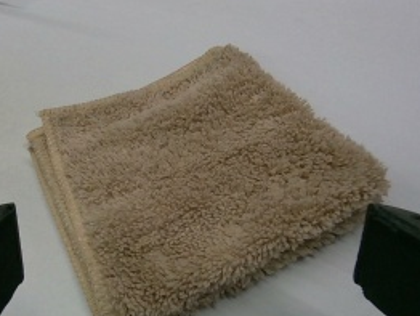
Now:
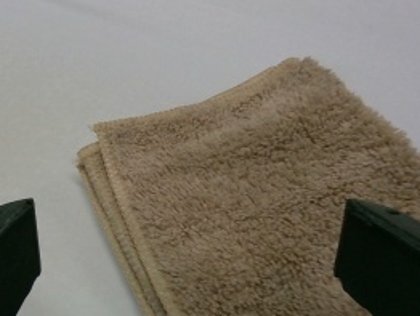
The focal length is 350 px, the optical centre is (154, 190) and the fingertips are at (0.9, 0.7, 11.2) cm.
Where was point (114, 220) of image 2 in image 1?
[53, 188]
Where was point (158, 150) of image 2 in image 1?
[95, 129]
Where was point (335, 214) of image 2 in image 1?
[238, 170]
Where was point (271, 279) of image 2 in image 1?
[174, 223]
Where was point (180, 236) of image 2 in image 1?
[103, 195]
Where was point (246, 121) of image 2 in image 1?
[172, 100]
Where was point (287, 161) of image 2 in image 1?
[203, 130]
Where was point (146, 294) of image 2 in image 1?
[73, 245]
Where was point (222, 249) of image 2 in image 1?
[136, 202]
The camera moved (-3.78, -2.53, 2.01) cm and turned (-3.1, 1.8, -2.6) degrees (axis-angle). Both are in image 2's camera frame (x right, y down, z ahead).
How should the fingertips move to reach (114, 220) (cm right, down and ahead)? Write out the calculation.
Match in image 1: (53, 188)
Lens distortion: small
Without the rotation = (53, 188) rotated by (3.1, -1.8, 2.6) degrees = (41, 164)
Disparity in x = 41 - 114 = -73 px
Pixels from centre = 41 - 154 = -113 px
Depth = (focal length × move right - pixels from centre × move ahead) / disparity = (350 × (-3.78) - (-113) × 2.01) / (-73) = (-1323 - (-227.13)) / (-73) = -1095.87 / (-73) = 15.0 cm
Right of the camera = (x - centre x) × depth / focal length = (114 - 154) × 15.0 / 350 = -1.7 cm
Down from the camera = (y - centre y) × depth / focal length = (220 - 190) × 15.0 / 350 = 1.3 cm
Offset = (right, down, depth) - fingertips = (-1.7, 1.3, 15.0) - (0.9, 0.7, 11.2) = (-2.6, 0.6, 3.8) cm
Between the fingers? no
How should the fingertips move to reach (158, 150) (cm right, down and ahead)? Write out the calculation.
Match in image 1: (95, 129)
Lens distortion: small
Without the rotation = (95, 129) rotated by (3.1, -1.8, 2.6) degrees = (86, 106)
Disparity in x = 86 - 158 = -72 px
Pixels from centre = 86 - 154 = -68 px
Depth = (focal length × move right - pixels from centre × move ahead) / disparity = (350 × (-3.78) - (-68) × 2.01) / (-72) = (-1323 - (-136.68)) / (-72) = -1186.32 / (-72) = 16.5 cm
Right of the camera = (x - centre x) × depth / focal length = (158 - 154) × 16.5 / 350 = 0.2 cm
Down from the camera = (y - centre y) × depth / focal length = (150 - 190) × 16.5 / 350 = -1.9 cm
Offset = (right, down, depth) - fingertips = (0.2, -1.9, 16.5) - (0.9, 0.7, 11.2) = (-0.7, -2.6, 5.3) cm
Between the fingers? no
